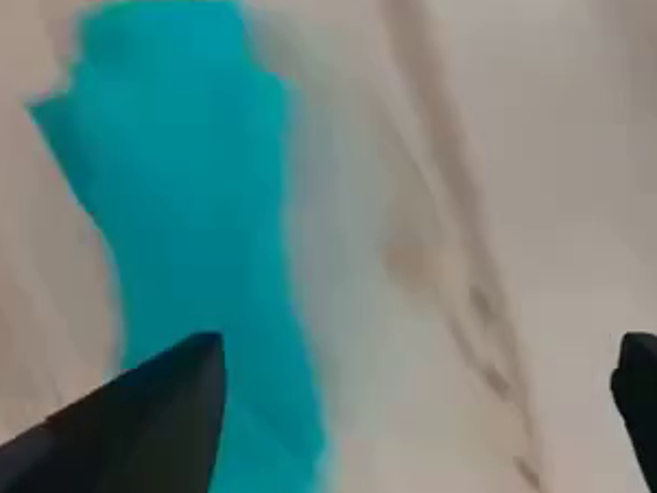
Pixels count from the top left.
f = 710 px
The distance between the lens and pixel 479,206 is 17 centimetres.
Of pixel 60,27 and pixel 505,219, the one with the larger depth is pixel 60,27.
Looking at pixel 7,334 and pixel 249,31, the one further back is pixel 7,334.
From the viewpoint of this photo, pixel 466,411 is 18 centimetres away.
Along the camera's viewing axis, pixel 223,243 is 18 centimetres out.
